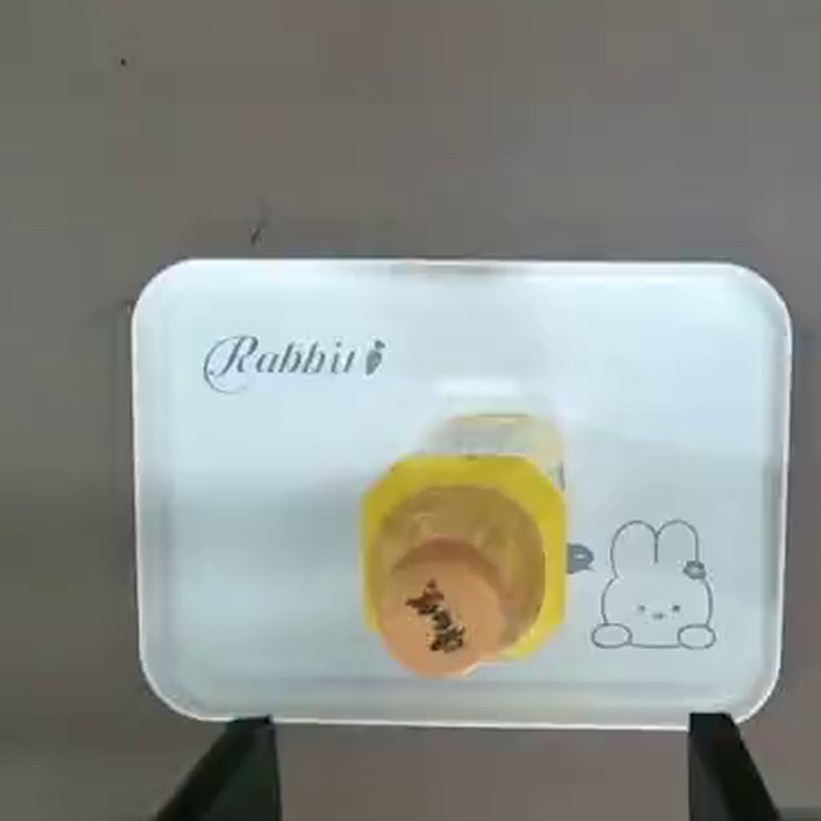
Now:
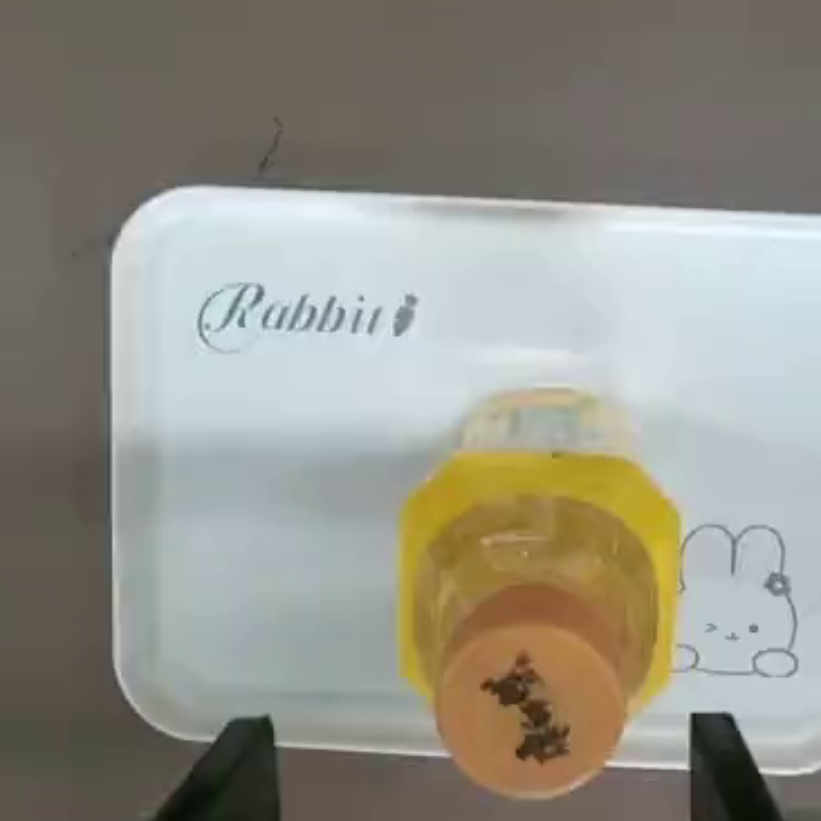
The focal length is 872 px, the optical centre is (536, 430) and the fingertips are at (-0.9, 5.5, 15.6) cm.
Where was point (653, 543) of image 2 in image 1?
[542, 521]
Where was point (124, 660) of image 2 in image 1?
[148, 654]
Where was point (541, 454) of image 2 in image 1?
[460, 456]
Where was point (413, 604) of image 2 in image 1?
[369, 572]
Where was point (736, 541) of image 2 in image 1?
[658, 535]
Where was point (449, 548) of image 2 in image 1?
[391, 527]
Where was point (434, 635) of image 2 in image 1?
[383, 589]
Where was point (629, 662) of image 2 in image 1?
[517, 598]
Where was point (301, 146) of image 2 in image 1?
[286, 220]
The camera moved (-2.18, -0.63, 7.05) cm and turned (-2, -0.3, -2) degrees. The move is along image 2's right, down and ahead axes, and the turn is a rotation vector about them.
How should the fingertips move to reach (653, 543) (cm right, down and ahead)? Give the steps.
Match in image 1: (542, 521)
Lens distortion: small
Corrected for the turn = (542, 521) rotated by (2, 0.3, 2) degrees = (544, 491)
Parallax in x = 544 − 653 = -109 px
Pixels from centre = 544 − 536 = 8 px
Depth = (focal length × move right − pixels from centre × move ahead) / parallax = (872 × (-2.18) − 8 × 7.05) / (-109) = (-1900.96 − 56.4) / (-109) = -1957.36 / (-109) = 18.0 cm
Right of the camera = (x − centre x) × depth / focal length = (653 − 536) × 18.0 / 872 = 2.4 cm
Down from the camera = (y − centre y) × depth / focal length = (543 − 430) × 18.0 / 872 = 2.3 cm
From the fingertips = (right, down, depth) − fingertips = (2.4, 2.3, 18.0) − (-0.9, 5.5, 15.6) = (3.3, -3.2, 2.4) cm
Between the fingers? no
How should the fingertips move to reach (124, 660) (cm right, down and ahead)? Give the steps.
Match in image 1: (148, 654)
Lens distortion: small
Corrected for the turn = (148, 654) rotated by (2, 0.3, 2) degrees = (150, 608)
Parallax in y = 608 − 660 = -52 px
Pixels from centre = 608 − 430 = 178 px
Depth = (focal length × move down − pixels from centre × move ahead) / parallax = (872 × (-0.63) − 178 × 7.05) / (-52) = (-549.36 − 1254.9) / (-52) = -1804.26 / (-52) = 34.7 cm
Right of the camera ≈ -16.5 cm
Down from the camera ≈ 9.2 cm
From the fingertips = (right, down, depth) − fingertips = (-16.5, 9.2, 34.7) − (-0.9, 5.5, 15.6) = (-15.6, 3.7, 19.1) cm
Between the fingers? no
